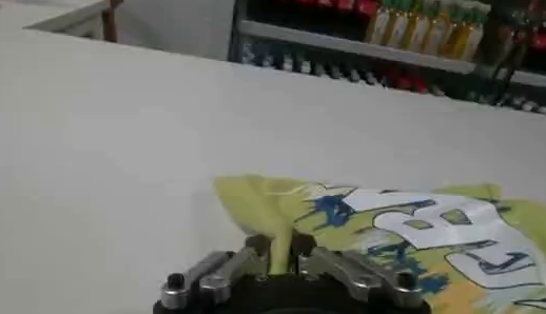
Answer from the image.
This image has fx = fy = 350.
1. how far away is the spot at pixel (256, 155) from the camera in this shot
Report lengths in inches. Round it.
13in
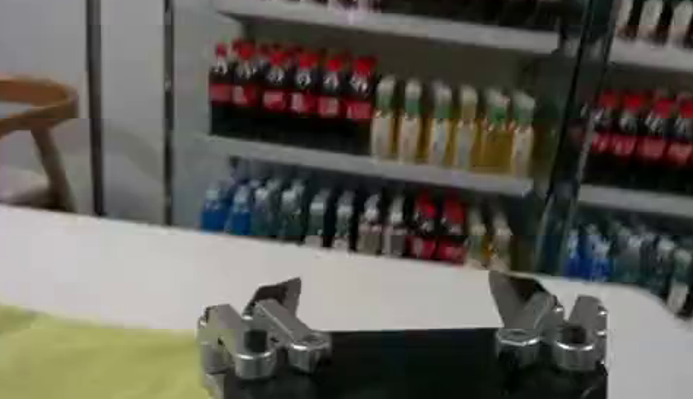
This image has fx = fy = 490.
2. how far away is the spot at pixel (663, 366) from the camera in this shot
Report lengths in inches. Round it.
16in
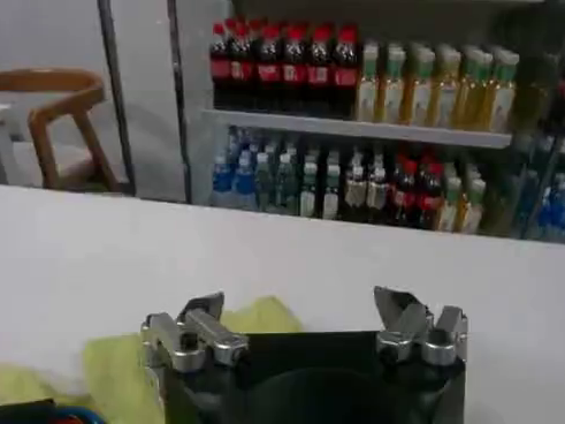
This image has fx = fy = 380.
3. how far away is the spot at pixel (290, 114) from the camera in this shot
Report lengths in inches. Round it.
44in
